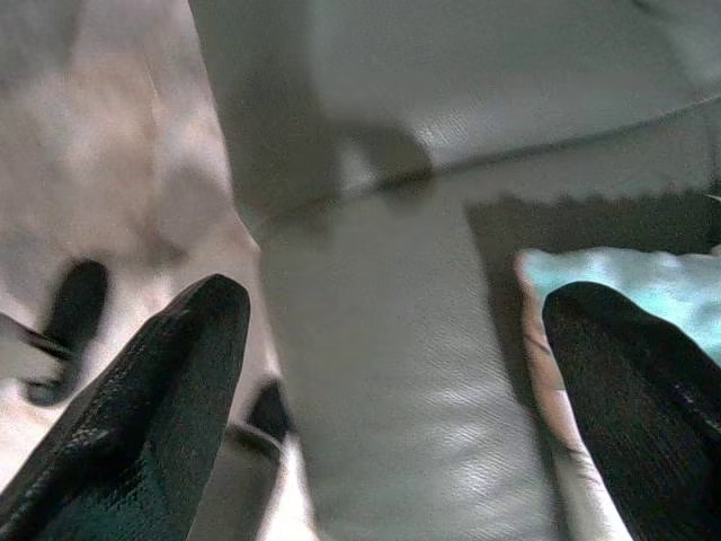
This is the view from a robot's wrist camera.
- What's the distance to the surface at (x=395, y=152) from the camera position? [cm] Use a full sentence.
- The surface at (x=395, y=152) is at a depth of 22.0 cm.
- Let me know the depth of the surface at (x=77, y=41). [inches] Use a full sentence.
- The distance between the lens and the surface at (x=77, y=41) is 26.2 in.
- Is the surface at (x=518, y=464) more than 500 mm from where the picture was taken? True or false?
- False
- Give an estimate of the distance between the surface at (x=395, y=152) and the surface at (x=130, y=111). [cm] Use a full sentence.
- The distance from the surface at (x=395, y=152) to the surface at (x=130, y=111) is 59.5 cm.
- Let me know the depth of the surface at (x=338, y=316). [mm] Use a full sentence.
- Along the camera's viewing axis, the surface at (x=338, y=316) is 250 mm out.
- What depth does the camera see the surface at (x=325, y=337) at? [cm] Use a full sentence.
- Seen from the camera, the surface at (x=325, y=337) lies at a depth of 25.9 cm.
